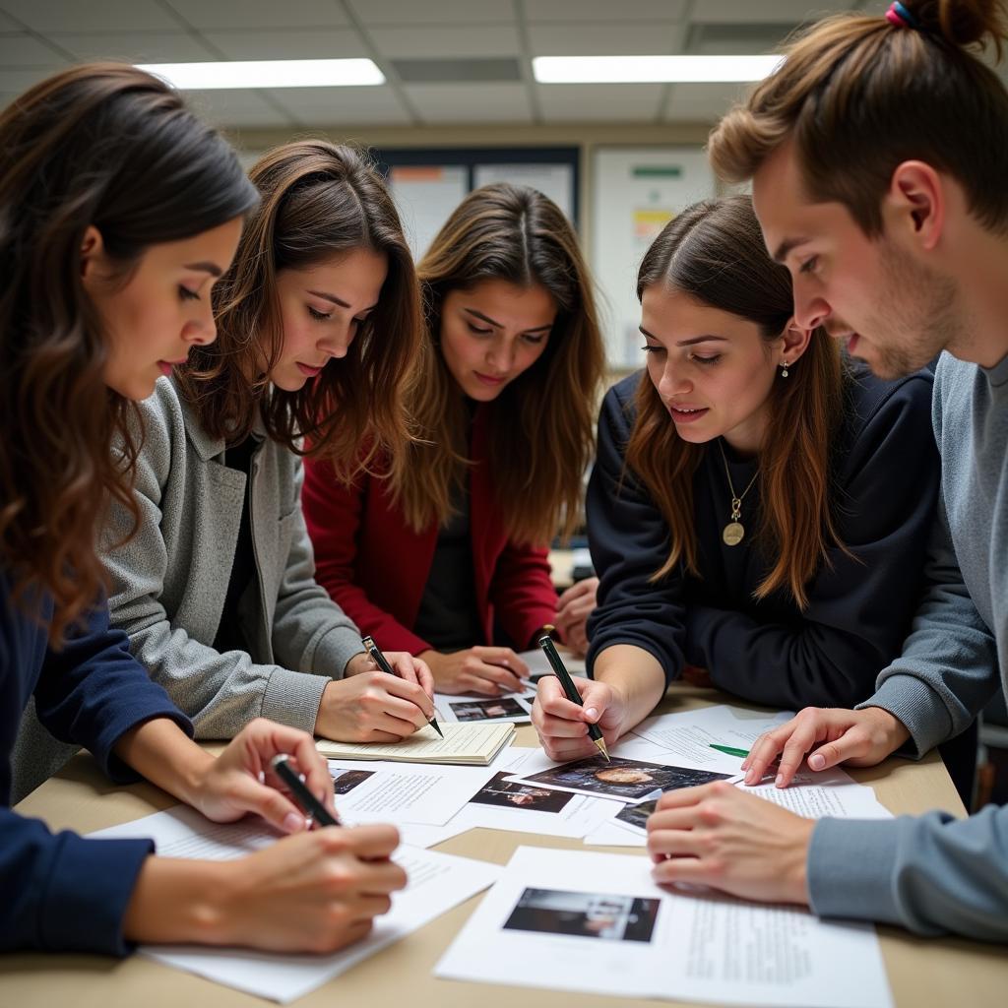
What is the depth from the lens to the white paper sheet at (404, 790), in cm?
108.3
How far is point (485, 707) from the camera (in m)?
1.429
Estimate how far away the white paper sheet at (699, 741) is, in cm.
130.9
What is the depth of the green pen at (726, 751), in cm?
122.4
